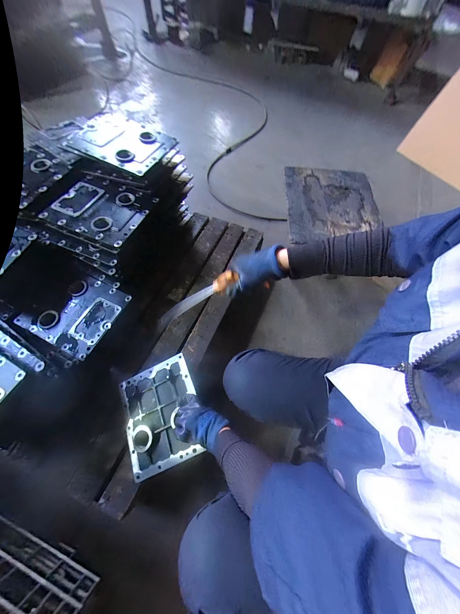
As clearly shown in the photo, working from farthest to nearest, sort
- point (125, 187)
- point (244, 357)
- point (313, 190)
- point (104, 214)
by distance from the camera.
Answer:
point (313, 190)
point (125, 187)
point (104, 214)
point (244, 357)

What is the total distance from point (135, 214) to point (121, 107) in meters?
2.182

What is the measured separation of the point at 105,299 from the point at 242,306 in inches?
19.98

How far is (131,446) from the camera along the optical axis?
549mm

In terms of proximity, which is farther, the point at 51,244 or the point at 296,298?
the point at 296,298

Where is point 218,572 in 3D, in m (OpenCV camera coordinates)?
(-0.015, 0.332, 0.263)

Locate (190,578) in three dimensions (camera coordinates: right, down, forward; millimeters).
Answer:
(-48, 330, 256)

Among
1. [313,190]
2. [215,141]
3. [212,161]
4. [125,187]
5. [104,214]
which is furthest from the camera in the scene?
[215,141]

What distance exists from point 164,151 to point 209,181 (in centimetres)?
92.5

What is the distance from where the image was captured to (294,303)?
3.001 feet

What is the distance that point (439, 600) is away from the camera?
3.74 inches

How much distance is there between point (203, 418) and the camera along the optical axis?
1.602ft

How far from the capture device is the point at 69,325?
0.599 m

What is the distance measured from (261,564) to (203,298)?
39.2 cm

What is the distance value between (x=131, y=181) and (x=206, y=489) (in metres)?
1.047

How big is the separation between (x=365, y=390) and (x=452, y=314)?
9.9 centimetres

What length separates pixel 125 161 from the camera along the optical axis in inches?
24.43

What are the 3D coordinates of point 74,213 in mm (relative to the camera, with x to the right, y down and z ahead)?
(-446, -268, 602)

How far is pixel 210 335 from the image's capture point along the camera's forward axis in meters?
0.706

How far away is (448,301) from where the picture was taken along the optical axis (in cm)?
18.4

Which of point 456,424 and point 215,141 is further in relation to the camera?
point 215,141

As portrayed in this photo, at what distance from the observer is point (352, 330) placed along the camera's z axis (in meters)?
0.894

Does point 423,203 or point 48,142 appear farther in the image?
point 423,203
